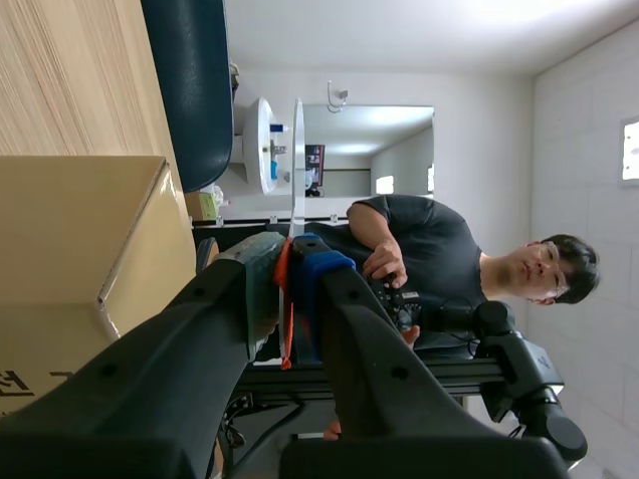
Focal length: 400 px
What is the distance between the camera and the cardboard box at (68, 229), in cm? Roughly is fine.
16 centimetres
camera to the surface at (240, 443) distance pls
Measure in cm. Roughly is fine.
88 centimetres
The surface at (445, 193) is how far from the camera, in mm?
2572 millimetres
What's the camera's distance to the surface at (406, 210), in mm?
1098 millimetres
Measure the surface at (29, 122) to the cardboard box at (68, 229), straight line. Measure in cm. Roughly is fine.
14 centimetres
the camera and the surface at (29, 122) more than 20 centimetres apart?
Yes
